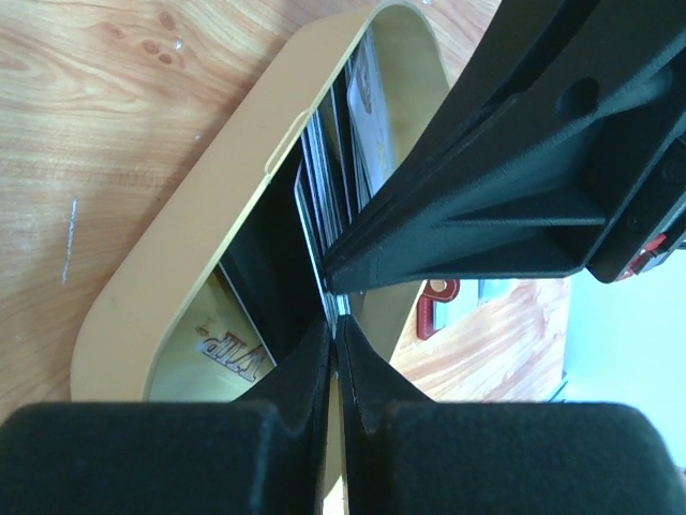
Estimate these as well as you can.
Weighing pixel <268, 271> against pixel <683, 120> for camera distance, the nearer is pixel <683, 120>.
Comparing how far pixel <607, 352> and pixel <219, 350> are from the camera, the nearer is pixel <219, 350>.
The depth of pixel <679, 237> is 13.0 centimetres.
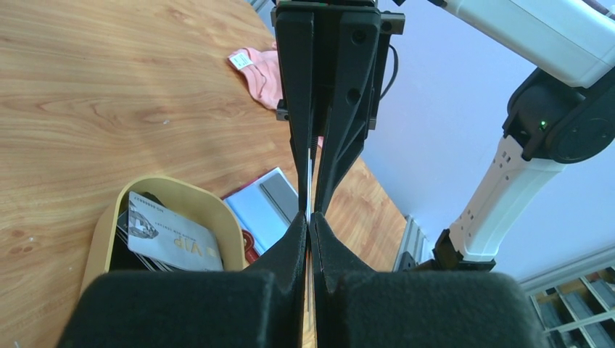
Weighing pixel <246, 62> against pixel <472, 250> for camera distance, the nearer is pixel <472, 250>.
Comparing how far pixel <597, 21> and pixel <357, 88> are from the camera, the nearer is pixel <357, 88>.
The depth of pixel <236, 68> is 52.2 centimetres.
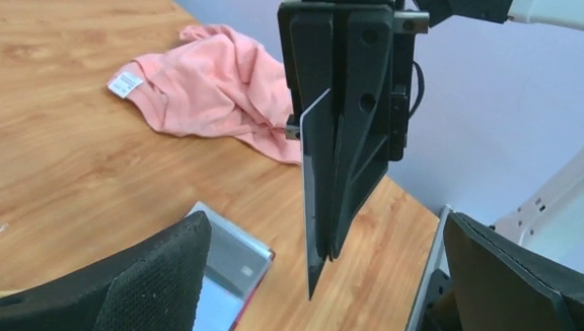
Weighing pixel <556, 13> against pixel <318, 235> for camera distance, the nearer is pixel <318, 235>.
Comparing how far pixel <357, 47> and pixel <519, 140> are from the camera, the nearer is pixel <357, 47>.
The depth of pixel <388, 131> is 25.8 centimetres.
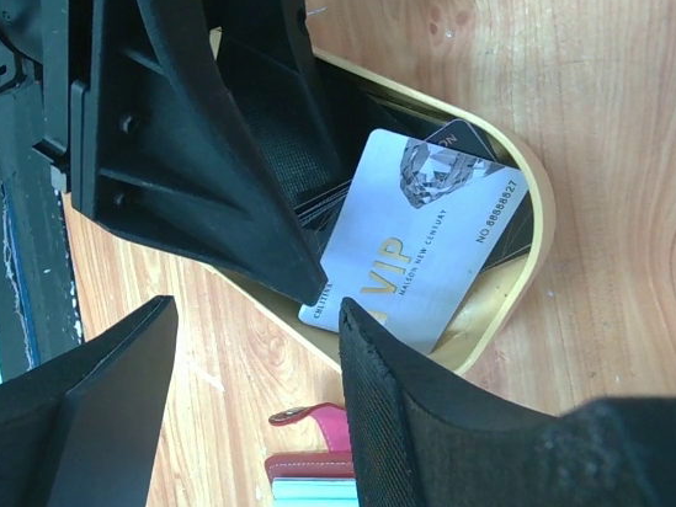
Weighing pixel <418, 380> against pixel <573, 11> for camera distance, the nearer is pixel <418, 380>.
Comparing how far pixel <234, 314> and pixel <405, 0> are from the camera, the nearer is pixel <405, 0>.
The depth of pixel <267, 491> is 28.4 centimetres.
